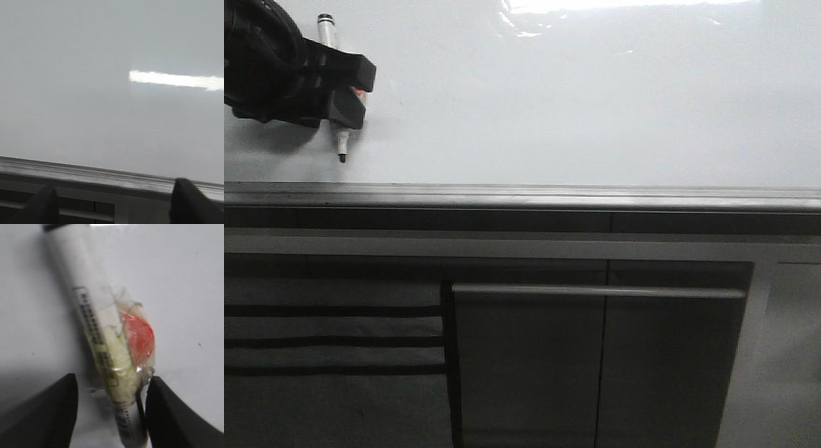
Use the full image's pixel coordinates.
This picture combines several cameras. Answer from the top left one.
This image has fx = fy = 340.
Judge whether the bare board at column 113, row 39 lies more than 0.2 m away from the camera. yes
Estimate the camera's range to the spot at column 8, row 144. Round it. 0.39 m
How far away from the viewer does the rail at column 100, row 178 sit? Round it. 0.38 m
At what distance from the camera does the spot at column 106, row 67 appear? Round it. 0.36 m
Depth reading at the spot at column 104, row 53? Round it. 0.36 m
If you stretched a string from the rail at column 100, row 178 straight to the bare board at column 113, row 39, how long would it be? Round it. 0.15 m
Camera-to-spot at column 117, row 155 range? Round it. 0.37 m
